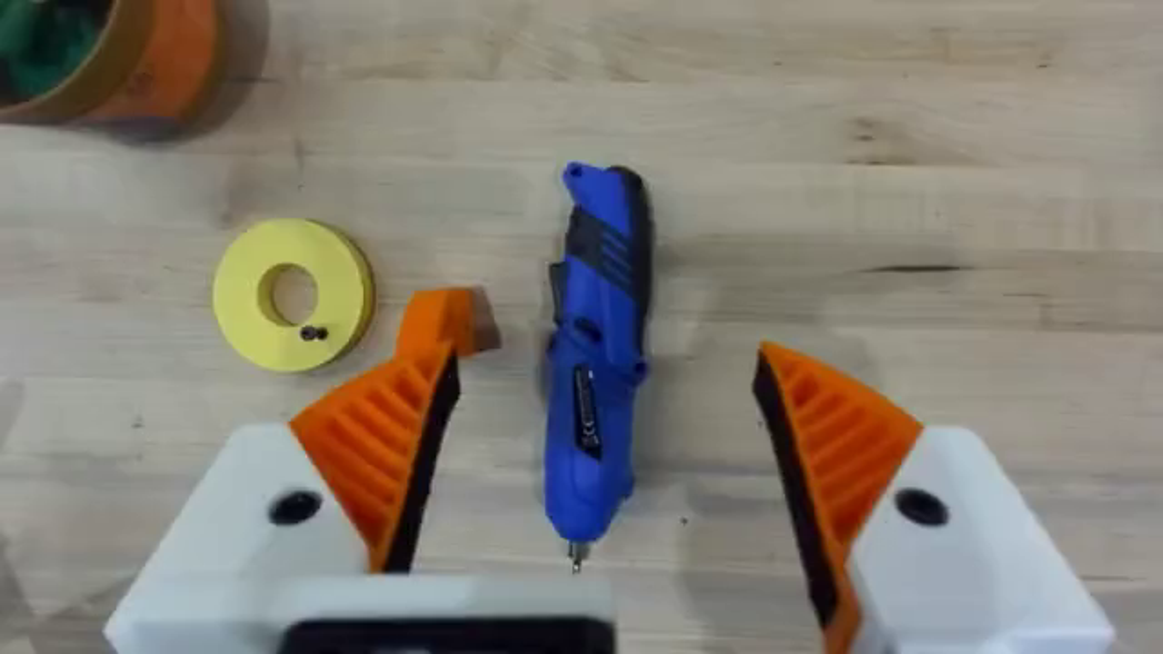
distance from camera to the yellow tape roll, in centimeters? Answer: Close to 38.2 cm.
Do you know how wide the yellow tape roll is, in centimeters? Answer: That'd be about 9.2 cm.
